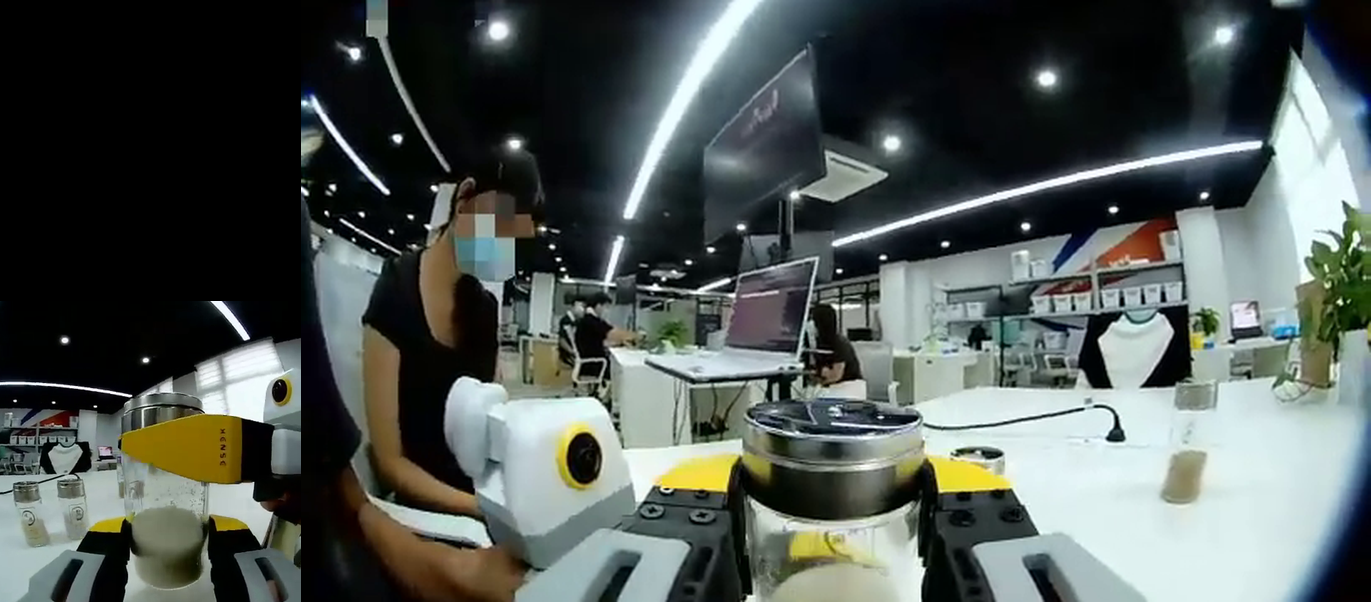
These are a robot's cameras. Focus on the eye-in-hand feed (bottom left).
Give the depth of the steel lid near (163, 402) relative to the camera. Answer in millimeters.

Roughly 74 millimeters.

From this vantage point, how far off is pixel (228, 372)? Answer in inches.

Maybe 84.4 inches.

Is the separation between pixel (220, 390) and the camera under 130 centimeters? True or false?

False.

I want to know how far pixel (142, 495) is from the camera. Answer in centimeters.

It's roughly 7.7 centimeters from the lens.

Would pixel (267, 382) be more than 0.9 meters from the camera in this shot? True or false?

True.

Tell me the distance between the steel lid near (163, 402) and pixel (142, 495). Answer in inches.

It comes to 1.9 inches.

